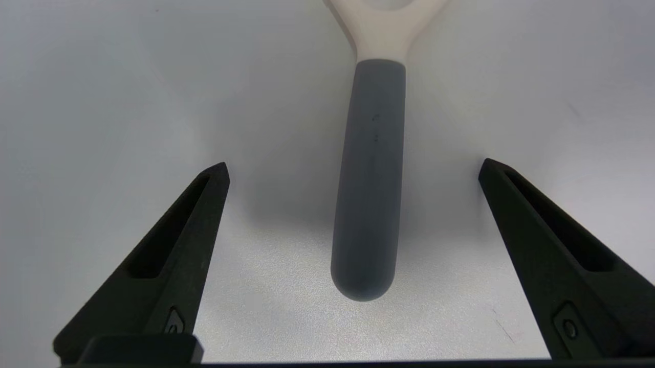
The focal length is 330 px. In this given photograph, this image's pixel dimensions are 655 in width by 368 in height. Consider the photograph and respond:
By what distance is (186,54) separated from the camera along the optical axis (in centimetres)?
13.3

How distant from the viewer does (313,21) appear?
0.421 feet

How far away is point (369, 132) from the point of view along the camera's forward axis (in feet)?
0.373

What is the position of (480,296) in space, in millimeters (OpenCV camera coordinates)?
(62, 45, 137)

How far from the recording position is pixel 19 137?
143mm

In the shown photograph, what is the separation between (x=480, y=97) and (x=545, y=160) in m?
0.036

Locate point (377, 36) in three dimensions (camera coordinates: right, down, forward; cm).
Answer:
(1.7, -5.7, 12.3)

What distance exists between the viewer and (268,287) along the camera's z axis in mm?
143

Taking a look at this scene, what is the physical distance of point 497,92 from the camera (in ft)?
0.417

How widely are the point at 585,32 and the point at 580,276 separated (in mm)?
101

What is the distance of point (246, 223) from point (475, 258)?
96mm

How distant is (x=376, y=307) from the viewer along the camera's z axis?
141 mm

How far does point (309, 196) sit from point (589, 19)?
12.5cm

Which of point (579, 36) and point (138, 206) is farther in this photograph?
point (138, 206)

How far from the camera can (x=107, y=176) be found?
142mm

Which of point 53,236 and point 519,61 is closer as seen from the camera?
point 519,61

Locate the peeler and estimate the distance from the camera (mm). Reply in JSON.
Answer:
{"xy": [369, 179], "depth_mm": 114}
